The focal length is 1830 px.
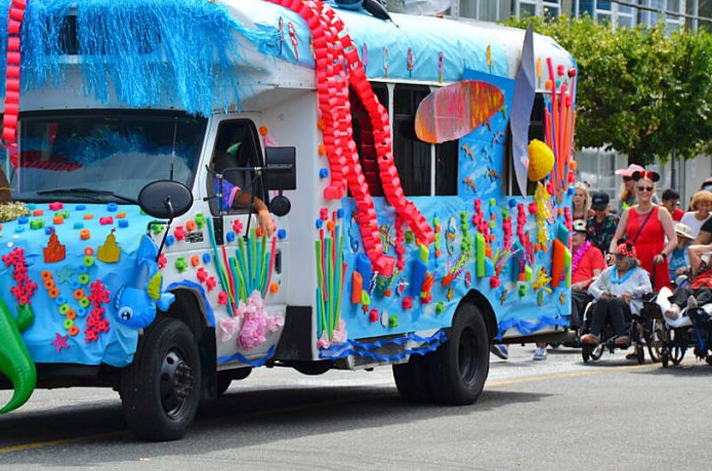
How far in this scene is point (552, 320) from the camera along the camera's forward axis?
655 inches

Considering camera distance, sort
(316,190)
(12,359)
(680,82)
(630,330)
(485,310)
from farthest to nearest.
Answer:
1. (680,82)
2. (630,330)
3. (485,310)
4. (316,190)
5. (12,359)

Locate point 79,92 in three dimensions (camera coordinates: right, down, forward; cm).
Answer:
(-185, -96, 1222)

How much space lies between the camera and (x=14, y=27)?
12028 millimetres

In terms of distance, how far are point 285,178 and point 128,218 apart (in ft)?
4.37

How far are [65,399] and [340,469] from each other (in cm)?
504

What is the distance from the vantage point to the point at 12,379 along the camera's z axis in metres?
11.0

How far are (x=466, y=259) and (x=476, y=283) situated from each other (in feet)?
1.02

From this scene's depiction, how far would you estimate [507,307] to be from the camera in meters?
15.9

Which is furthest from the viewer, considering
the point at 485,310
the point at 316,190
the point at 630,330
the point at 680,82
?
the point at 680,82

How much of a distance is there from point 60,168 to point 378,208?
2.86 metres

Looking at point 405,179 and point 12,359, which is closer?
point 12,359

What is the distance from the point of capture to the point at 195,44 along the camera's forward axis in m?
12.0

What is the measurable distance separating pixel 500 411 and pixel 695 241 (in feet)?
23.7

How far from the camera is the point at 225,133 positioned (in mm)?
12339

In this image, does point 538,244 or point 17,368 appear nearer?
point 17,368

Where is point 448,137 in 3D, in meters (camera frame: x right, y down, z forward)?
(0.74, -0.79, 14.84)

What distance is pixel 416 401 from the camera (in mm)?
15163

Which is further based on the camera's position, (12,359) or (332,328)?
(332,328)

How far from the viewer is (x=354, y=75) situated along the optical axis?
13351mm

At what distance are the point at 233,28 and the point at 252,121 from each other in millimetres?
840

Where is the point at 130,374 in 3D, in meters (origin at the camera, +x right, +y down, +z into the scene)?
(-1.40, 0.86, 11.36)

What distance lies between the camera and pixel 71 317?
11099mm
